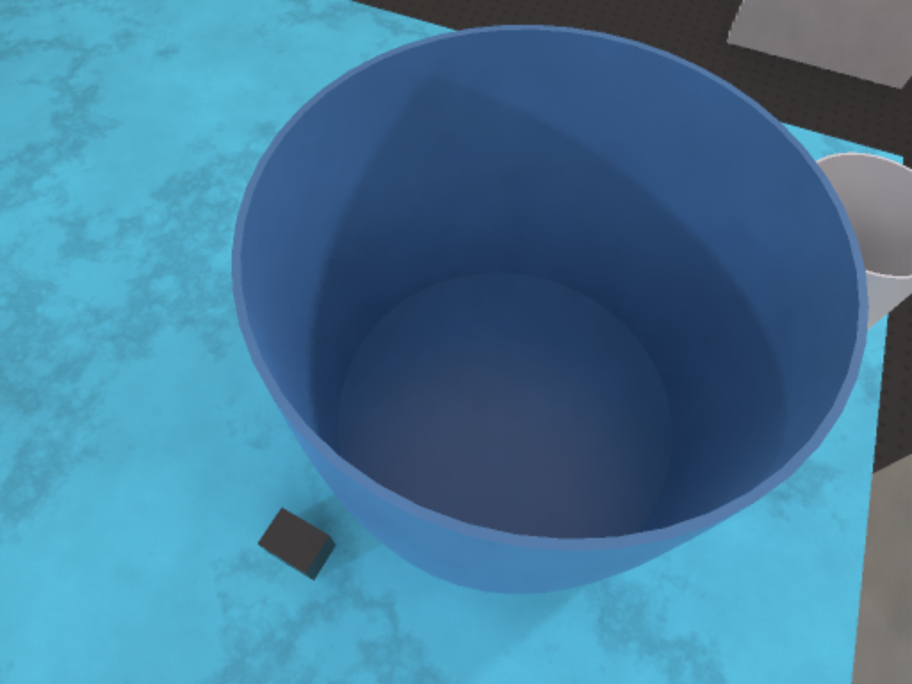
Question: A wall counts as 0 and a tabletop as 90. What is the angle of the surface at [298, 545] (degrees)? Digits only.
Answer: 90

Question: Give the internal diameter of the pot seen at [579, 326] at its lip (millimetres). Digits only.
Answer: 232

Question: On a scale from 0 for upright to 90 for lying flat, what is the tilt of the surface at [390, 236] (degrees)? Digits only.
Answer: 4

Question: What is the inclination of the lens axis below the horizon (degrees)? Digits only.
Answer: 62

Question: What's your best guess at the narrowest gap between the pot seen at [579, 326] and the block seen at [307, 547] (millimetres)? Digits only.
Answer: 18

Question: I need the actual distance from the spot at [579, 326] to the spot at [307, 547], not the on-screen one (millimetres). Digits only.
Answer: 223

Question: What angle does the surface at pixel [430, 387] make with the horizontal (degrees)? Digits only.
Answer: 0

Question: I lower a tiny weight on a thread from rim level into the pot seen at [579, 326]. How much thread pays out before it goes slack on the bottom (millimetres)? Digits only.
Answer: 185

